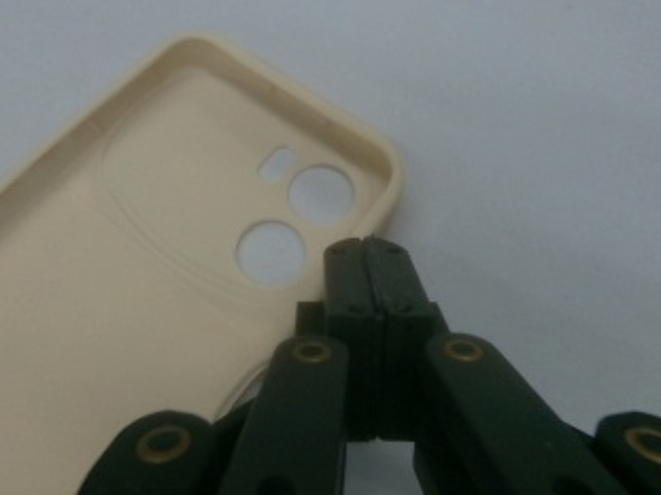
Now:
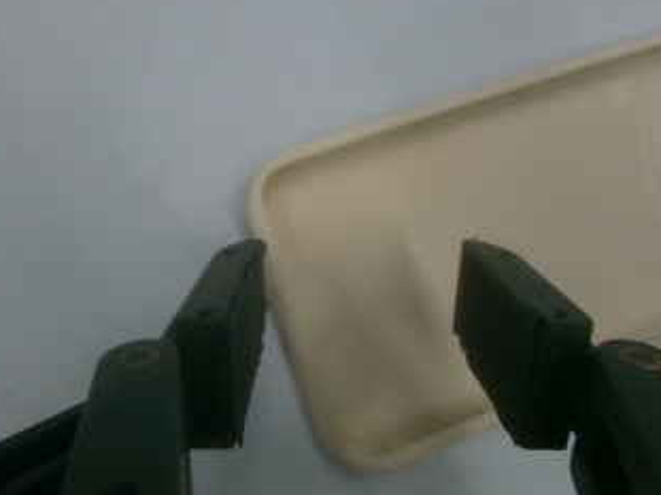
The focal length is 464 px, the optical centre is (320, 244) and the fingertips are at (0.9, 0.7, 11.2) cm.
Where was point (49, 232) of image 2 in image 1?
out of view
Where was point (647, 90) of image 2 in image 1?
[106, 174]
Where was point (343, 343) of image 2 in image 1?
out of view
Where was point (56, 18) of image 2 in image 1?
out of view
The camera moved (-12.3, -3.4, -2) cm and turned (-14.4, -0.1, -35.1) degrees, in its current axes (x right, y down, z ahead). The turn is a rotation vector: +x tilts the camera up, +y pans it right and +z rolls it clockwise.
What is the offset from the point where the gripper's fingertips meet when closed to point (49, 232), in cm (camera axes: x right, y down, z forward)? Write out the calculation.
Same point in image 1: out of view, so can't triangulate
Depth by eye ≈ 11.9 cm
Right of the camera = (x - centre x) × depth / focal length = (49 - 320) × 11.9 / 464 = -7.0 cm
Down from the camera = (y - centre y) × depth / focal length = (232 - 244) × 11.9 / 464 = -0.3 cm
From the fingertips = (right, down, depth) - fingertips = (-7.0, -0.3, 11.9) - (0.9, 0.7, 11.2) = (-7.9, -1.0, 0.7) cm
Between the fingers? no
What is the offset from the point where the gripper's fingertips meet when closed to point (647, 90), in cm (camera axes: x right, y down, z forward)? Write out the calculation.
Same point in image 1: (106, 174)
Lens distortion: small
Without the rotation = (106, 174) rotated by (14.4, 0.1, 35.1) degrees = (209, -72)
Shift in x = 209 - 647 = -438 px
Pixels from centre = 209 - 320 = -111 px
Depth = (focal length × move right - pixels from centre × move ahead) / shift = (464 × (-12.3) - (-111) × (-2)) / (-438) = (-5707.2 - 222) / (-438) = -5929.2 / (-438) = 13.5 cm
Right of the camera = (x - centre x) × depth / focal length = (647 - 320) × 13.5 / 464 = 9.5 cm
Down from the camera = (y - centre y) × depth / focal length = (90 - 244) × 13.5 / 464 = -4.5 cm
From the fingertips = (right, down, depth) - fingertips = (9.5, -4.5, 13.5) - (0.9, 0.7, 11.2) = (8.6, -5.2, 2.3) cm
Between the fingers? no
